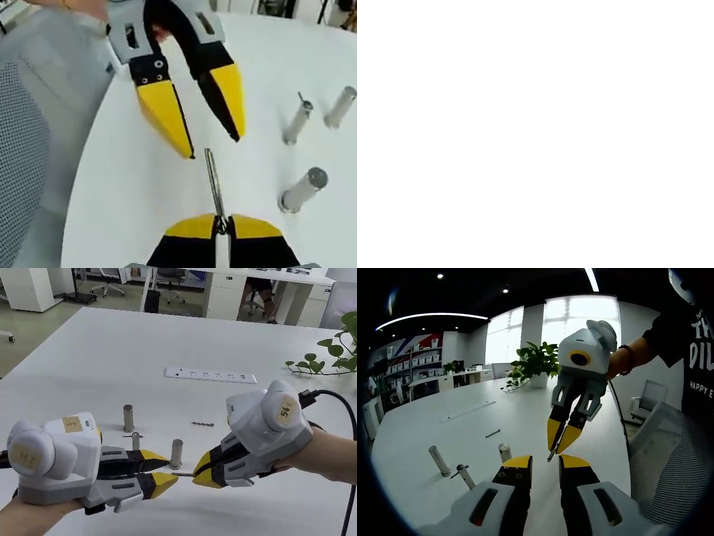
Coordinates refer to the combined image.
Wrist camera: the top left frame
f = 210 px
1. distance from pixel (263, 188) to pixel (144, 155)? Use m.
0.131 metres
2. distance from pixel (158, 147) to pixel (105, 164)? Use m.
0.064 metres
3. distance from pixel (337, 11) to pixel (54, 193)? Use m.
3.586 metres
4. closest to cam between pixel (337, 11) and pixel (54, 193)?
pixel (54, 193)
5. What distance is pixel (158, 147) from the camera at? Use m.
0.237 metres
